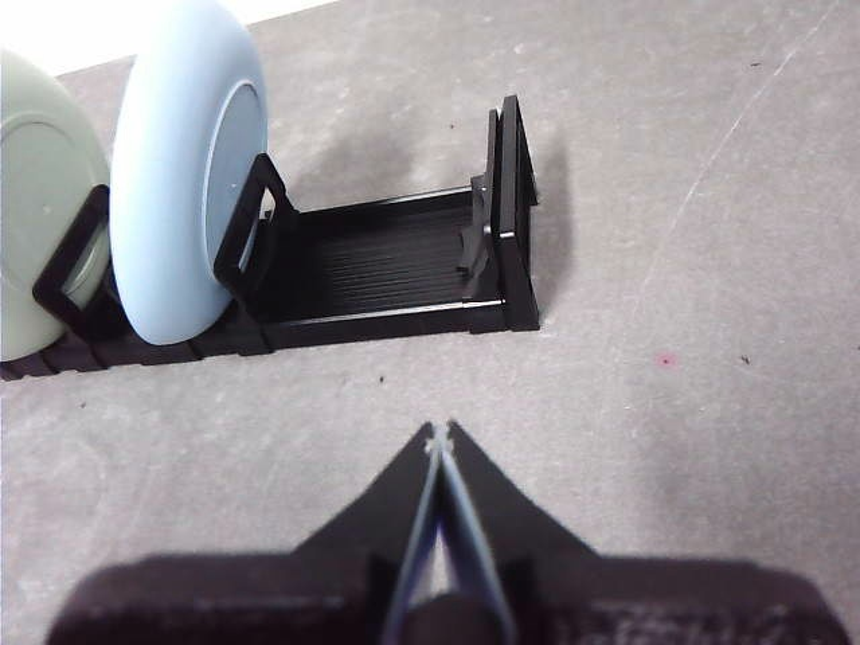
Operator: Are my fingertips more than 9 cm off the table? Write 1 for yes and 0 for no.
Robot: 1
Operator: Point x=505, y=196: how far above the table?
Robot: Approx. 7.6 cm
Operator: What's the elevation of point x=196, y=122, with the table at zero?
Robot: Approx. 15.4 cm
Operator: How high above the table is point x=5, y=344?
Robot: Approx. 5.5 cm
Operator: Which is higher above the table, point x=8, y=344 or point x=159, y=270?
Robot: Point x=159, y=270
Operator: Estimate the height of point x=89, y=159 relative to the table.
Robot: Approx. 9.4 cm
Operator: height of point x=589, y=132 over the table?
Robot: Approx. 0.0 cm
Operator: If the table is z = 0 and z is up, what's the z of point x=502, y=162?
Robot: Approx. 7.6 cm
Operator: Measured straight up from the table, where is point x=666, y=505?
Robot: Approx. 0.0 cm
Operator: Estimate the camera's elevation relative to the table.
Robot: Approx. 28.5 cm
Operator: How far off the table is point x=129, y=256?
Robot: Approx. 12.9 cm
